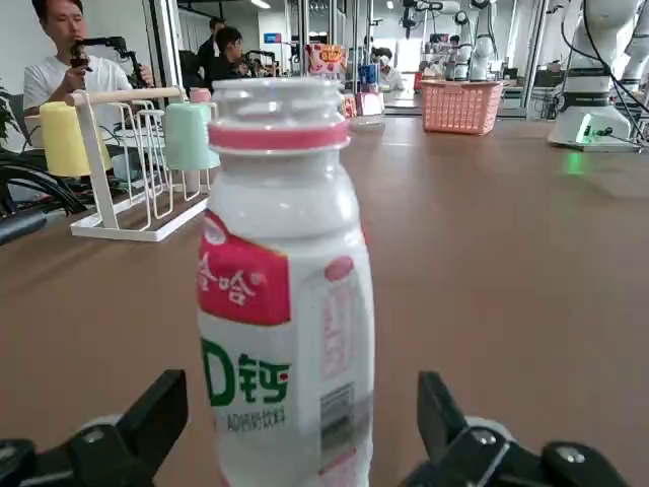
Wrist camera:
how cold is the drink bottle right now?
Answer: Can't tell the bottle's temperature from a photo.
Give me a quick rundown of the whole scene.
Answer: A white plastic bottle with a red and white label stands on a brown table between two black gripper fingers. Behind it are a white rack holding colored cups, a pink basket and white robot arms. A few people are in the background, including one in a white T-shirt holding a black device.
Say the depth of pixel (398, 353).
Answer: About 30.4 centimetres.
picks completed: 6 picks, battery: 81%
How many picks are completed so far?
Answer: 6 picks are completed.
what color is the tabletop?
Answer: Brown
